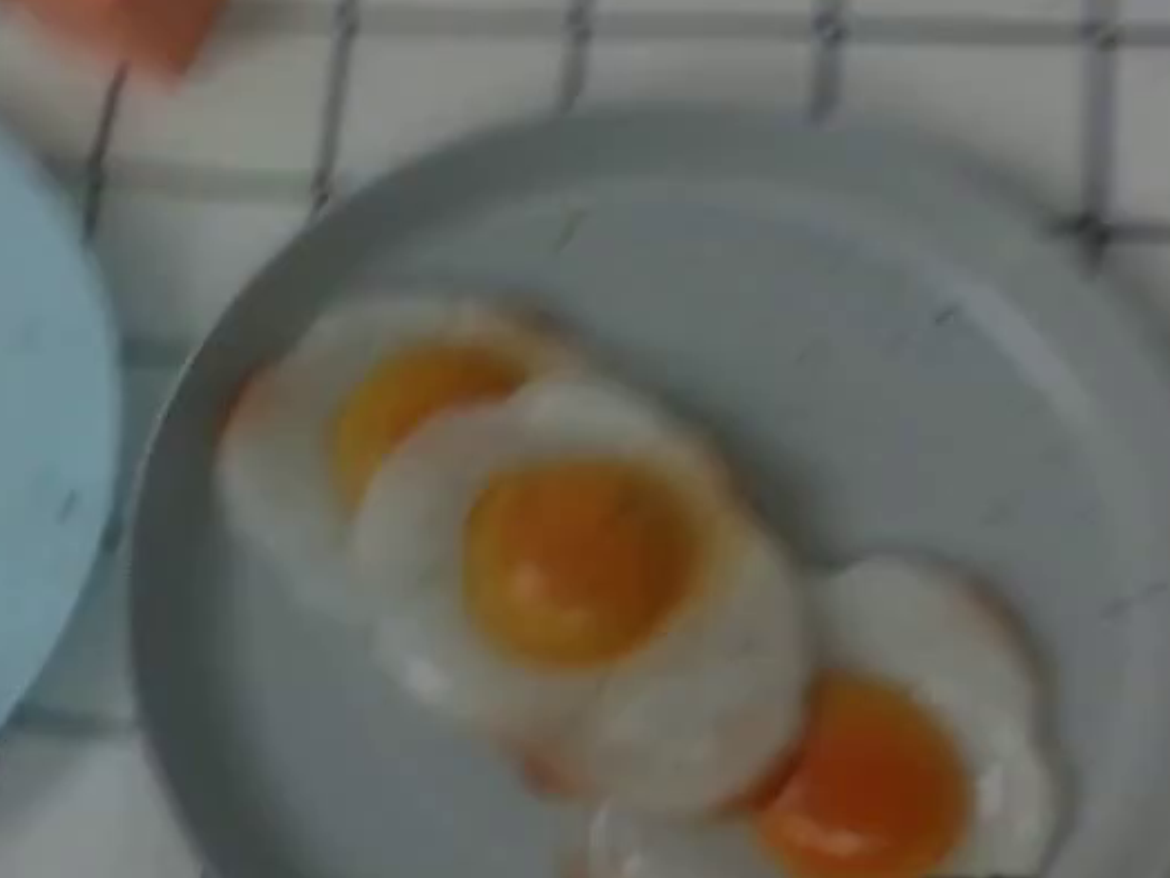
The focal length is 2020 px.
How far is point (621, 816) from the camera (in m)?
0.341
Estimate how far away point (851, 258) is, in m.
0.367
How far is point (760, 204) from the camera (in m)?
0.373
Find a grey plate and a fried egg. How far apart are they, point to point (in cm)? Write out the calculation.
Grey plate: at (778, 264), depth ≈ 37.0 cm
Fried egg: at (570, 559), depth ≈ 34.2 cm
Difference across the image ≈ 6.7 cm
Depth difference = 37.0 − 34.2 = 2.8 cm
Total distance = √(difference across the image² + depth difference²) = √(6.7² + 2.8²) = 7.3 cm
